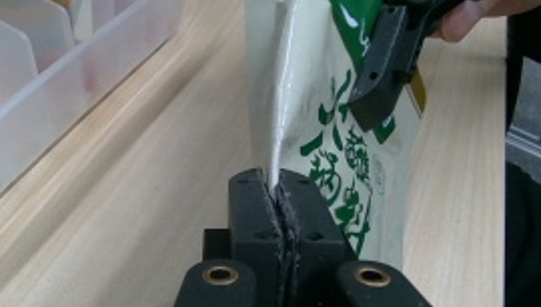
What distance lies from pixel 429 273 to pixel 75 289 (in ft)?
0.522

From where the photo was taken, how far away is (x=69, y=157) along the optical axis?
20.2 centimetres

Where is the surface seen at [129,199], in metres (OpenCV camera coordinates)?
(-0.066, 0.021, 0.196)

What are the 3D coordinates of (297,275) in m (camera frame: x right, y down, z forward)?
(0.005, 0.022, 0.078)

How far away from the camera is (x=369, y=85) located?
164mm

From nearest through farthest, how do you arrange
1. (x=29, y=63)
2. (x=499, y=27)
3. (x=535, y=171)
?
1. (x=29, y=63)
2. (x=499, y=27)
3. (x=535, y=171)

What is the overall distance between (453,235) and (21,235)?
8.08 inches

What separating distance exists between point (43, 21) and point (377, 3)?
0.441ft

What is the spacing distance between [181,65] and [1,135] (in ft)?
0.428

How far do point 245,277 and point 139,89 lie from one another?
0.647 feet

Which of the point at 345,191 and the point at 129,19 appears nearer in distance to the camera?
the point at 345,191

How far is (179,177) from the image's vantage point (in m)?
0.210

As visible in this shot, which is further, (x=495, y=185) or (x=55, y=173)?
(x=495, y=185)

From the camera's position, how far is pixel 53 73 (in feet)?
0.547

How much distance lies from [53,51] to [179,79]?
0.282 ft

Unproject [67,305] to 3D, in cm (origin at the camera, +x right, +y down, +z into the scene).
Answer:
(-7.9, 5.9, 15.8)

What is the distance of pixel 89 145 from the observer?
209 millimetres

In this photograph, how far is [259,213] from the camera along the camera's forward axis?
8.7 cm

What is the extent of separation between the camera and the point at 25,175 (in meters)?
0.190

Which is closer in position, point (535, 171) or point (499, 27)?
point (499, 27)

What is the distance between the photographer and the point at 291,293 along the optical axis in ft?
0.257

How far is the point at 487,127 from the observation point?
0.294 m

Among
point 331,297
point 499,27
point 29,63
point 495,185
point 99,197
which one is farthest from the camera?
point 499,27
